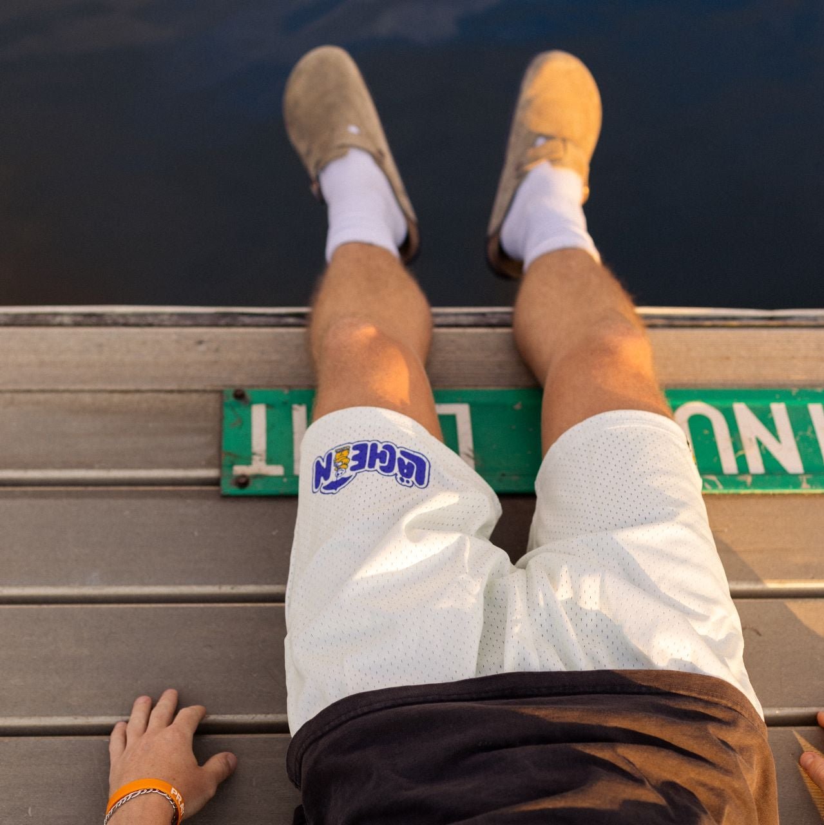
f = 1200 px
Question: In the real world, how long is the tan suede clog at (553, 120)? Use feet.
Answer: 1.1 ft.

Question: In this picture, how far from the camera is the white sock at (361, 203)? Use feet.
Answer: 5.1 ft.

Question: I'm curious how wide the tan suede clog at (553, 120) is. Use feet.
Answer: 0.4 ft.

